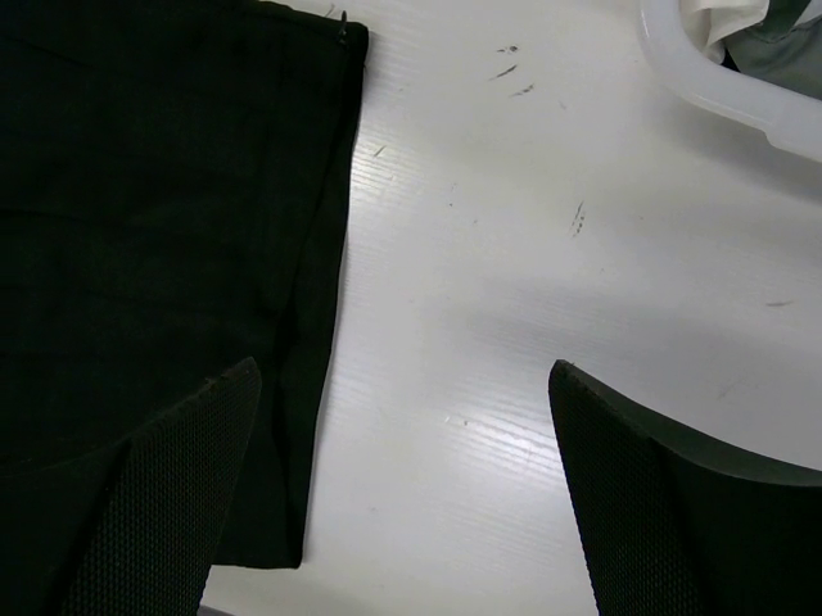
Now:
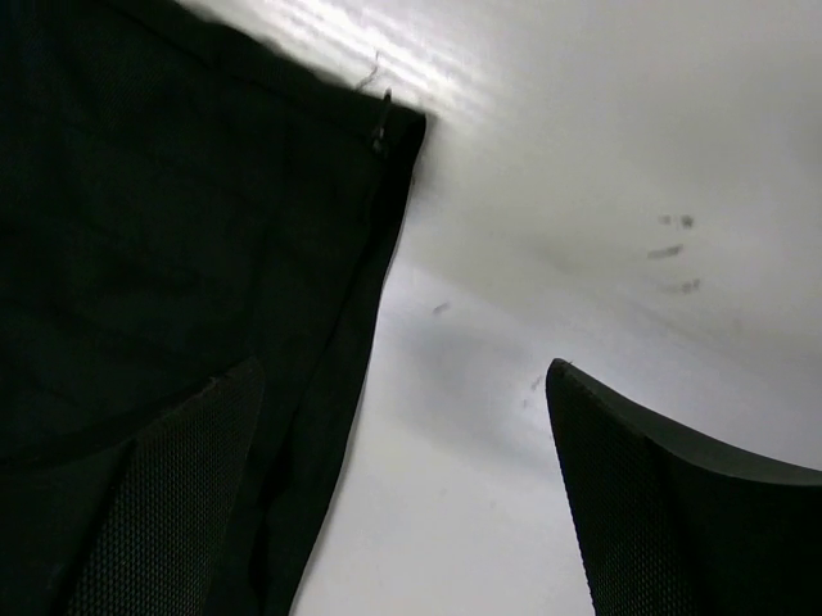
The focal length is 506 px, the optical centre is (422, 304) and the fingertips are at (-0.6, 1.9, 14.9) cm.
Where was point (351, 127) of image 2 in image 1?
[325, 32]
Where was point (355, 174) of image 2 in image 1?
[330, 66]
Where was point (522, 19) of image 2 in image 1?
out of view
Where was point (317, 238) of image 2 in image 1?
[305, 122]
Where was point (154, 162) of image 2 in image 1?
[180, 91]
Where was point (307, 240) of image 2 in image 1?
[298, 126]
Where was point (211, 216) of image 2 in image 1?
[223, 124]
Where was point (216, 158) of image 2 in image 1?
[228, 79]
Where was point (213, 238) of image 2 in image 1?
[225, 141]
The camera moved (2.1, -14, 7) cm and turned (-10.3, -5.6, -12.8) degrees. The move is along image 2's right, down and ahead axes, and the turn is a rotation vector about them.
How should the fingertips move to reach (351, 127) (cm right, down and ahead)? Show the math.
Same point in image 1: (325, 32)
Lens distortion: small
Corrected for the turn = (325, 32) rotated by (10.3, 5.6, 12.8) degrees = (447, -107)
Disparity in y = -107 - 127 = -234 px
Pixels from centre = -107 - 304 = -411 px
Depth = (focal length · move down - pixels from centre · move ahead) / disparity = (506 · (-14) - (-411) · 7) / (-234) = (-7084 - (-2877)) / (-234) = -4207 / (-234) = 18.0 cm
Right of the camera = (x - centre x) · depth / focal length = (351 - 422) · 18.0 / 506 = -2.5 cm
Down from the camera = (y - centre y) · depth / focal length = (127 - 304) · 18.0 / 506 = -6.3 cm
From the fingertips = (right, down, depth) - fingertips = (-2.5, -6.3, 18.0) - (-0.6, 1.9, 14.9) = (-1.9, -8.2, 3.1) cm
Between the fingers? no
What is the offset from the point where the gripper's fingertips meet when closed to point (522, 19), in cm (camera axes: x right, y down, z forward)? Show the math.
Same point in image 1: out of view, so can't triangulate
Depth ≈ 15.5 cm
Right of the camera = (x - centre x) · depth / focal length = (522 - 422) · 15.5 / 506 = 3.1 cm
Down from the camera = (y - centre y) · depth / focal length = (19 - 304) · 15.5 / 506 = -8.7 cm
From the fingertips = (right, down, depth) - fingertips = (3.1, -8.7, 15.5) - (-0.6, 1.9, 14.9) = (3.7, -10.6, 0.6) cm
Between the fingers? no
